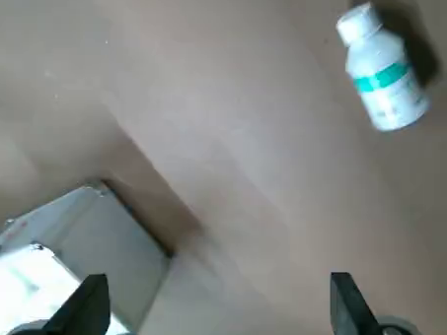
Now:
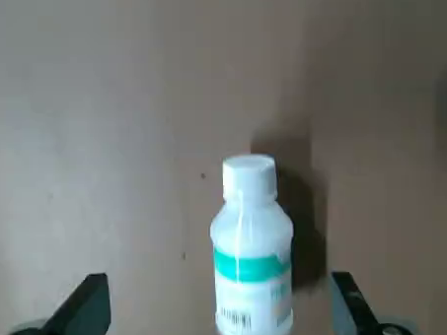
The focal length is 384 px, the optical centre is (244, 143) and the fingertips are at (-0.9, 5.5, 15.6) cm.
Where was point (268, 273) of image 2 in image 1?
[397, 75]
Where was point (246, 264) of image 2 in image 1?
[380, 76]
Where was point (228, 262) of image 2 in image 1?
[366, 81]
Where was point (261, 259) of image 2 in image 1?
[389, 68]
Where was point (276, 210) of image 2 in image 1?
[385, 32]
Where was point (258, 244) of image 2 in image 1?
[382, 60]
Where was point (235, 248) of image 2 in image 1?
[368, 70]
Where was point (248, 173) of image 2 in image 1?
[356, 21]
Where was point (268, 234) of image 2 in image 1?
[386, 50]
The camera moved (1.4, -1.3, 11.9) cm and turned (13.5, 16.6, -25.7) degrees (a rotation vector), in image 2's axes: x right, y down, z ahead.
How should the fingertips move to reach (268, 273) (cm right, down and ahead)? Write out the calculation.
Same point in image 1: (397, 75)
Lens distortion: small
Corrected for the turn = (397, 75) rotated by (-13.5, -16.6, 25.7) degrees = (275, 210)
Disparity in y = 210 - 273 = -63 px
Pixels from centre = 210 - 143 = 67 px
Depth = (focal length × move down - pixels from centre × move ahead) / disparity = (384 × (-1.3) - 67 × 11.9) / (-63) = (-499.2 - 797.3) / (-63) = -1296.5 / (-63) = 20.6 cm
Right of the camera = (x - centre x) × depth / focal length = (268 - 244) × 20.6 / 384 = 1.3 cm
Down from the camera = (y - centre y) × depth / focal length = (273 - 143) × 20.6 / 384 = 7.0 cm
Offset = (right, down, depth) - fingertips = (1.3, 7.0, 20.6) - (-0.9, 5.5, 15.6) = (2.2, 1.5, 5.0) cm
Would closing now pinch that exact spot? no
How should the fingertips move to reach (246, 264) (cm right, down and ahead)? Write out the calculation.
Same point in image 1: (380, 76)
Lens distortion: small
Corrected for the turn = (380, 76) rotated by (-13.5, -16.6, 25.7) degrees = (261, 204)
Disparity in y = 204 - 264 = -60 px
Pixels from centre = 204 - 143 = 61 px
Depth = (focal length × move down - pixels from centre × move ahead) / disparity = (384 × (-1.3) - 61 × 11.9) / (-60) = (-499.2 - 725.9) / (-60) = -1225.1 / (-60) = 20.4 cm
Right of the camera = (x - centre x) × depth / focal length = (246 - 244) × 20.4 / 384 = 0.1 cm
Down from the camera = (y - centre y) × depth / focal length = (264 - 143) × 20.4 / 384 = 6.4 cm
Offset = (right, down, depth) - fingertips = (0.1, 6.4, 20.4) - (-0.9, 5.5, 15.6) = (1.0, 0.9, 4.8) cm
Would closing now pinch that exact spot? no
